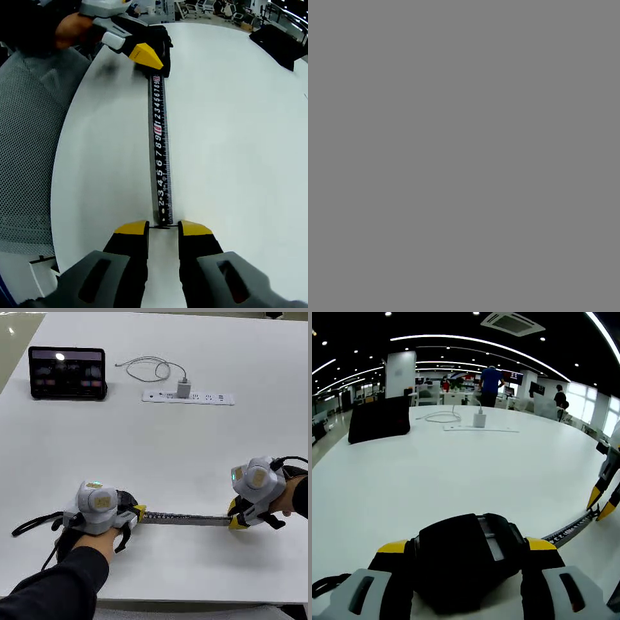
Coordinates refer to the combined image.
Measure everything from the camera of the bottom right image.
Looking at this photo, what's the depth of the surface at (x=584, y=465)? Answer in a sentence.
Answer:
Seen from the camera, the surface at (x=584, y=465) lies at a depth of 34.9 centimetres.
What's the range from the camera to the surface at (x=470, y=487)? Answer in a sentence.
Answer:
Looking through the camera, the surface at (x=470, y=487) is about 21.8 centimetres away.
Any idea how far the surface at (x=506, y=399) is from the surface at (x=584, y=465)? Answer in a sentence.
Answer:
The Euclidean distance from the surface at (x=506, y=399) to the surface at (x=584, y=465) measures 356.4 centimetres.
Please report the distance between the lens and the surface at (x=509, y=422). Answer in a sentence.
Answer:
The surface at (x=509, y=422) appears at a camera distance of 63.5 centimetres.
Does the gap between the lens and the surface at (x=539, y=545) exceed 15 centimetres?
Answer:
no
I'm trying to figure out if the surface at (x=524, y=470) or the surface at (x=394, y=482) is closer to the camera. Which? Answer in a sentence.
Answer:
Of the surface at (x=524, y=470) and the surface at (x=394, y=482), the one in front from the camera's view is the surface at (x=394, y=482).
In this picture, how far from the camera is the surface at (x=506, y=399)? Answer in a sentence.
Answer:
The camera is separated from the surface at (x=506, y=399) by 333.3 centimetres.
